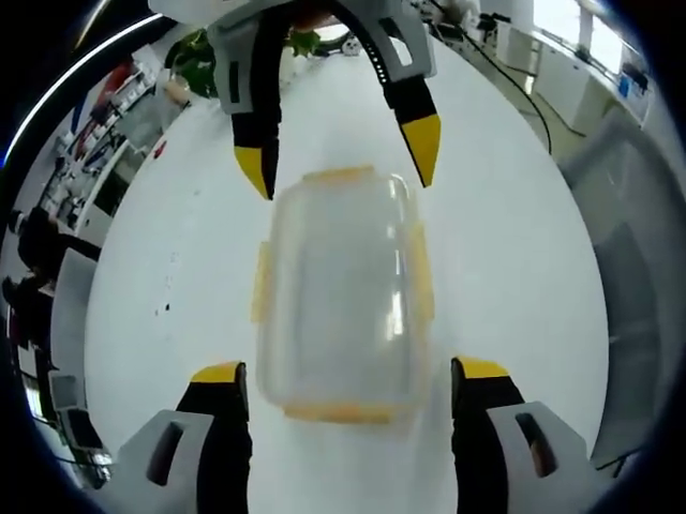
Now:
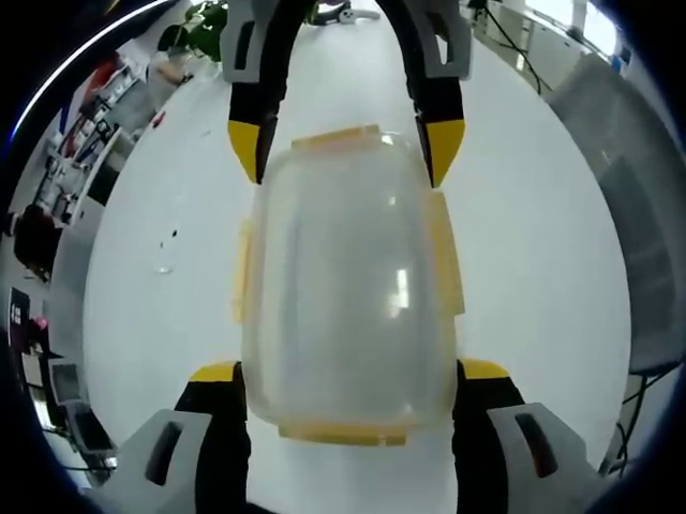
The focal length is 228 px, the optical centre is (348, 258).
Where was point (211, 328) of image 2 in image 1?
hidden
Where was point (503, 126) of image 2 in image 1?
[502, 216]
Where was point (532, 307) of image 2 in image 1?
hidden
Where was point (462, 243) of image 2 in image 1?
[425, 372]
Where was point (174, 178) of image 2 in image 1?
[167, 237]
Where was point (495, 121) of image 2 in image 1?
[495, 208]
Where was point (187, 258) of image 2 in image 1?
[180, 334]
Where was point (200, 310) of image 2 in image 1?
hidden
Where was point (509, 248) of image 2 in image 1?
hidden
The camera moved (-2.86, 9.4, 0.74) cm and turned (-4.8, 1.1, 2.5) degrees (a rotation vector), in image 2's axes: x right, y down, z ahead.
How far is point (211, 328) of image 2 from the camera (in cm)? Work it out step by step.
In image 1: hidden, so can't triangulate
Depth by eye: about 19.9 cm
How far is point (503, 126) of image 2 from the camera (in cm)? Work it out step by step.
In image 1: (502, 216)
Lens distortion: too large to triangulate
Depth by eye: about 20.2 cm
